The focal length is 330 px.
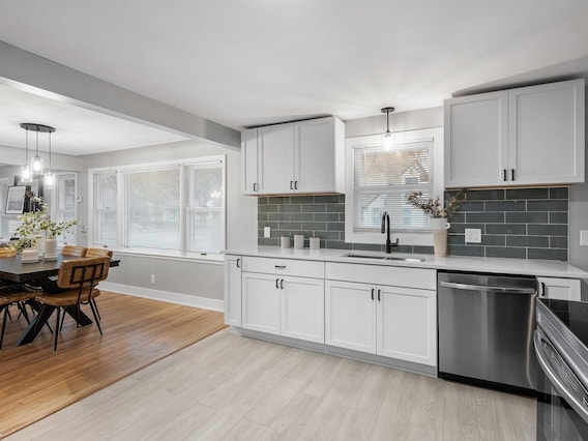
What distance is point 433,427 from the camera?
2.02 meters

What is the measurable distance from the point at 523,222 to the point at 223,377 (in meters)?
2.80

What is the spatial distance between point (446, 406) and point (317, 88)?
2.52 metres

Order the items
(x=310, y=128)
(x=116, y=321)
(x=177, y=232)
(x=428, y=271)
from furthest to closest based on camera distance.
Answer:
(x=177, y=232) > (x=116, y=321) > (x=310, y=128) > (x=428, y=271)

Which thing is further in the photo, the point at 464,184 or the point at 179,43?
the point at 464,184

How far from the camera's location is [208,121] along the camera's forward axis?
360 centimetres

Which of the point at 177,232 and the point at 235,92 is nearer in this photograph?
the point at 235,92

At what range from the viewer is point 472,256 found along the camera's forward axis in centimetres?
299

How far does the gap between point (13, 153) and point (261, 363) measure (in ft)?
17.3

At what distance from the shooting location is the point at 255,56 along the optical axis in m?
2.17

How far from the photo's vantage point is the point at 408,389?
2457mm

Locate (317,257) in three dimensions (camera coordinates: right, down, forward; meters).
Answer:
(0.22, 0.34, 3.06)

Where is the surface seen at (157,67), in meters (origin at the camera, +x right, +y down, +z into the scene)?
(-0.96, -1.07, 2.35)

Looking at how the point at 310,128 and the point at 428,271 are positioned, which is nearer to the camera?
the point at 428,271

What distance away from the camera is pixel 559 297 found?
2208 mm

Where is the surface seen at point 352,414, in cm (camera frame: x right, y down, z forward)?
(38, 127, 216)

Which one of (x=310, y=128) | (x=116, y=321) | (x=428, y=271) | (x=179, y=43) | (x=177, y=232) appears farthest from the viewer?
(x=177, y=232)

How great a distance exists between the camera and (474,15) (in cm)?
168

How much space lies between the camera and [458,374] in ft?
8.24

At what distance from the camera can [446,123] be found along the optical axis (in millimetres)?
2781

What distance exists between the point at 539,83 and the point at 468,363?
7.18ft

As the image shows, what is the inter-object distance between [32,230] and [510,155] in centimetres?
510

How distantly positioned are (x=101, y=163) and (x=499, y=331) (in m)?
5.97
